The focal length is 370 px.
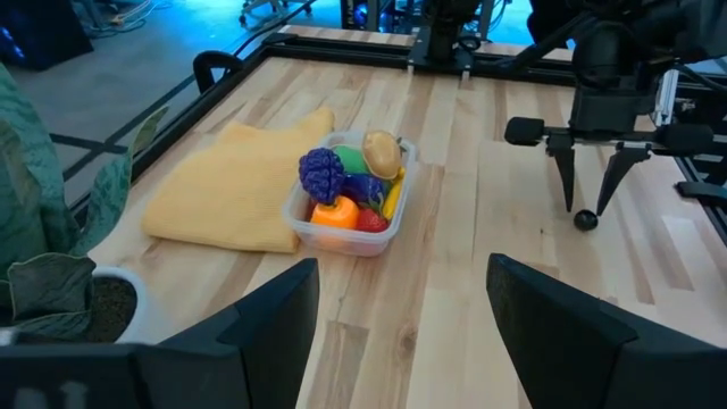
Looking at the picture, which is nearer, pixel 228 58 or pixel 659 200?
pixel 659 200

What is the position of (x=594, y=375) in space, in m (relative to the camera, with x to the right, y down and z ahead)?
(0.039, 0.029, 0.062)

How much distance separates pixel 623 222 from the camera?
1.430 feet

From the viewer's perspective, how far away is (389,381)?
307mm

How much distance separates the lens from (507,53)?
76.1 centimetres

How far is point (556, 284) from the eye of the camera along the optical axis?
0.084 metres

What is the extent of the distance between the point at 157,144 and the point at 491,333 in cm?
50.6

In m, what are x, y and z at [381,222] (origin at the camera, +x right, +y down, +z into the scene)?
(0.014, 0.013, 0.367)

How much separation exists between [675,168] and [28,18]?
3806 millimetres

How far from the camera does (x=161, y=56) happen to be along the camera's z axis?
3.019 m

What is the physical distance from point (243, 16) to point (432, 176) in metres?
3.847

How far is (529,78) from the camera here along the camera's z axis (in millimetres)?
699

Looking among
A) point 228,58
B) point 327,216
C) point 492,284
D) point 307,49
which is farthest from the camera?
point 307,49

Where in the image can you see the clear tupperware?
[347, 210]

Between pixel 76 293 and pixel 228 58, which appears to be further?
pixel 228 58

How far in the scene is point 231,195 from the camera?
1.429 feet

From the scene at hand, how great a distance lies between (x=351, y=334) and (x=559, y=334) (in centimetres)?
28.5

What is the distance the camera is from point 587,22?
0.407 meters
